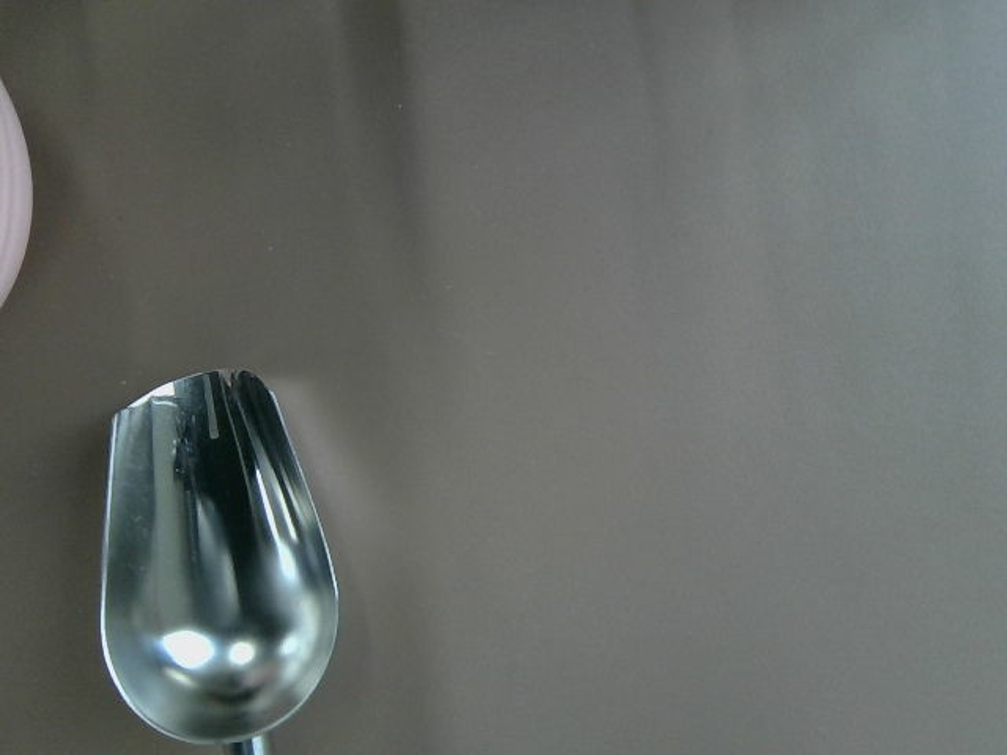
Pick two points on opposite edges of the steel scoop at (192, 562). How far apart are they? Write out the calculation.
Actual size: about 9.5 cm
Edges: (101, 562), (331, 562)
Size in the image = 331 - 101 = 230 px
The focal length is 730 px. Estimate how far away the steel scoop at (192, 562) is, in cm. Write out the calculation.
Distance = focal length * actual size / size in the image = 730 * 9.5 / 230 = 30.2 cm
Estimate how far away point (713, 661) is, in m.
0.32
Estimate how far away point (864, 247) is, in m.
0.31
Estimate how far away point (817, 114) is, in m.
0.31
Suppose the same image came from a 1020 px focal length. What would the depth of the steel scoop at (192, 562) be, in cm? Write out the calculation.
Distance = focal length * actual size / size in the image = 1020 * 9.5 / 230 = 42.1 cm
